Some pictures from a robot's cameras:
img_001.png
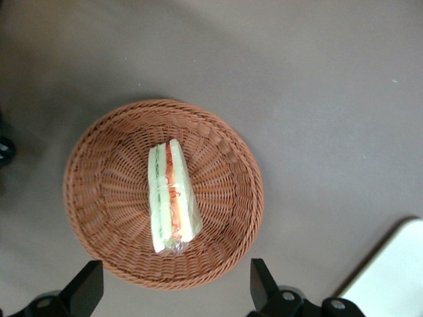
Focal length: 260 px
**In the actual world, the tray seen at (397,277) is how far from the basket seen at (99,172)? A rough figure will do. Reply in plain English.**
The estimated distance from the basket seen at (99,172) to the tray seen at (397,277) is 54 cm.

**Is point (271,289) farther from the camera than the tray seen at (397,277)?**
Nope.

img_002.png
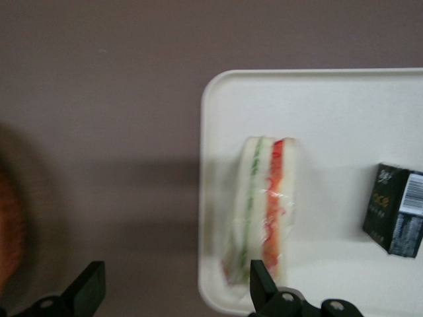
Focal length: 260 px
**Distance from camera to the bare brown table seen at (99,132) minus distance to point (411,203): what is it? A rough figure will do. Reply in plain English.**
Behind point (411,203), at a greater camera distance, sits the bare brown table seen at (99,132), by 10 cm.

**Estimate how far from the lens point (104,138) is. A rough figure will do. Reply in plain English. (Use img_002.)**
The range from the camera to point (104,138) is 31 cm.

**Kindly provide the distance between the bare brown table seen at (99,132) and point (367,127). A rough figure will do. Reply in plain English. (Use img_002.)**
Straight-line distance, the bare brown table seen at (99,132) to point (367,127): 30 cm.

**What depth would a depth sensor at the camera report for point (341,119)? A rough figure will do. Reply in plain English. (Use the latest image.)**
Point (341,119) sits 26 cm from the camera.

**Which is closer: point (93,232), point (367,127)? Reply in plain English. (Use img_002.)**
When point (93,232) and point (367,127) are compared by distance to the camera, the closer is point (367,127).

